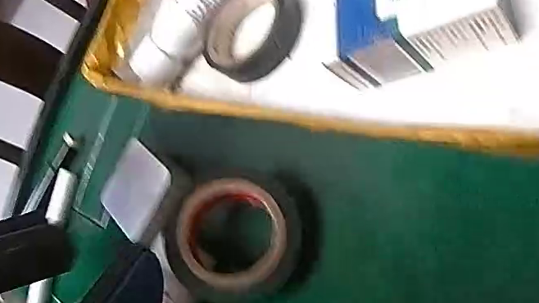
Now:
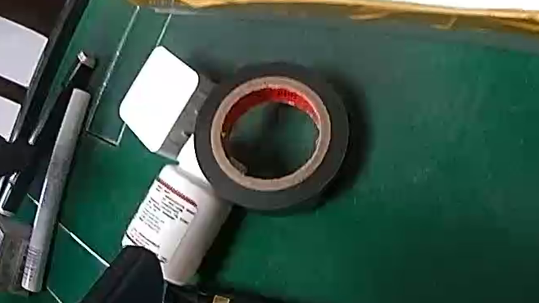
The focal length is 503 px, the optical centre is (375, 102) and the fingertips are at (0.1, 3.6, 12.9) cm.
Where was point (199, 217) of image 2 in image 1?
out of view
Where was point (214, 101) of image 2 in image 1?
[182, 200]
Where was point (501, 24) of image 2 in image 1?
[429, 140]
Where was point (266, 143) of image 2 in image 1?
[229, 241]
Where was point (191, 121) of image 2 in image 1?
[165, 215]
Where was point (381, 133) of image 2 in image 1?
[331, 230]
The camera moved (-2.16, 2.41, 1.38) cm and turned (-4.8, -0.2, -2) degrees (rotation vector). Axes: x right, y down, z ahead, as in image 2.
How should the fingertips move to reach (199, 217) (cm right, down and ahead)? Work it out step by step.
Same point in image 1: out of view, so can't triangulate
Estimated depth: about 19.5 cm
Right of the camera: about -7.3 cm
Down from the camera: about 4.7 cm
Offset = (right, down, depth) - fingertips = (-7.3, 4.7, 19.5) - (0.1, 3.6, 12.9) = (-7.4, 1.1, 6.6) cm
Between the fingers? no
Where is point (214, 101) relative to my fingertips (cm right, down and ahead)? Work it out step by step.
Same point in image 1: (182, 200)
Lens distortion: too large to triangulate
Estimated depth: about 19.6 cm
Right of the camera: about -6.5 cm
Down from the camera: about -0.1 cm
Offset = (right, down, depth) - fingertips = (-6.5, -0.1, 19.6) - (0.1, 3.6, 12.9) = (-6.6, -3.7, 6.7) cm
Between the fingers? no
